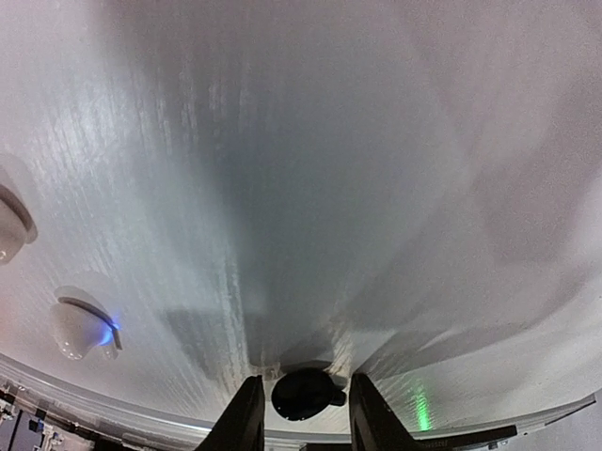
the spot at pixel (507, 378) camera distance:
10.3 cm
viewer distance to the spot at pixel (164, 161):
4.1 cm
camera depth of the spot at pixel (202, 152):
4.0 cm
